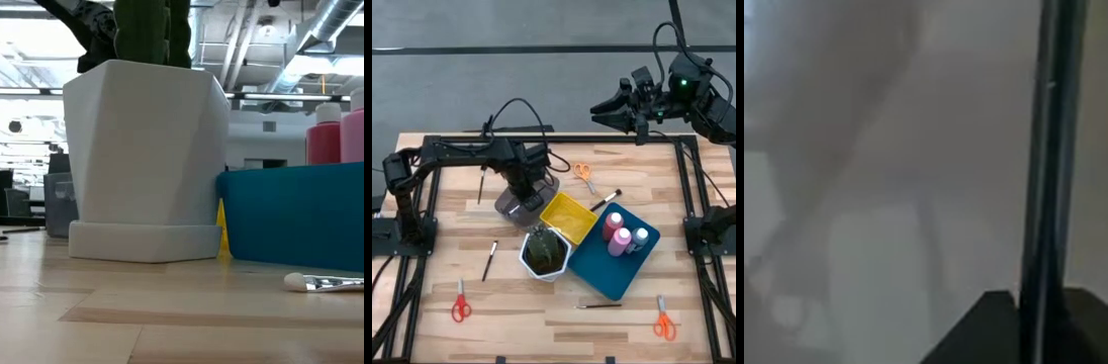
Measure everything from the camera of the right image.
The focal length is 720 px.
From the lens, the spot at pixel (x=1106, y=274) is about 17.4 cm away.
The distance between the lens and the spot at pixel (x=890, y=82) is 15.6 cm.
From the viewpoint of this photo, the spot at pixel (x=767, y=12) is 14.9 cm away.
